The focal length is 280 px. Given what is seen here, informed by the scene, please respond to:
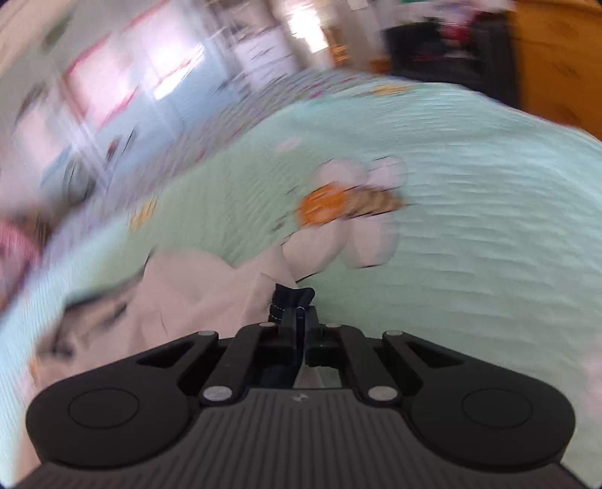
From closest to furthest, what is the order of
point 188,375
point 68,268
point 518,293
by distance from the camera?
point 188,375
point 518,293
point 68,268

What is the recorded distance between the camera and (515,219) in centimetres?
17.3

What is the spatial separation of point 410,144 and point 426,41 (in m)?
1.30

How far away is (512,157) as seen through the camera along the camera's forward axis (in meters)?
0.22

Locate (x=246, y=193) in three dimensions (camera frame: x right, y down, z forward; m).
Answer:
(-0.078, -0.071, 0.378)

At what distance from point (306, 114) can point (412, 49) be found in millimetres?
1085

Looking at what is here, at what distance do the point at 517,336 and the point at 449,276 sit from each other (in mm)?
64

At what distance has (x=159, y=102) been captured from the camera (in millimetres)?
1714

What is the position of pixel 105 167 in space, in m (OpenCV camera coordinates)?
(-1.608, -0.634, 1.800)

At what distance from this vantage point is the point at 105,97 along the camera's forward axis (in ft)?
4.94

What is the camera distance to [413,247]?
0.657ft

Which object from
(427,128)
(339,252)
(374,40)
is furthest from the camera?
(374,40)

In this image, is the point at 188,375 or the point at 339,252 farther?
the point at 339,252

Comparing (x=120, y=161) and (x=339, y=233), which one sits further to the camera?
(x=120, y=161)

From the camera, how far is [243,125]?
0.72m

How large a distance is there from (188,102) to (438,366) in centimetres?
225.8

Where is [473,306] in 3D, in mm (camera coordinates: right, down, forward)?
(106, 38, 148)

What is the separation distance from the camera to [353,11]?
1669 mm

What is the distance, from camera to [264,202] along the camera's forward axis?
339 millimetres

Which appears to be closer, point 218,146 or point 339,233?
point 339,233

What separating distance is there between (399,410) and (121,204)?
34.79 inches

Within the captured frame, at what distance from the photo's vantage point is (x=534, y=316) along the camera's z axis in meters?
0.12

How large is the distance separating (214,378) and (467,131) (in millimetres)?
357
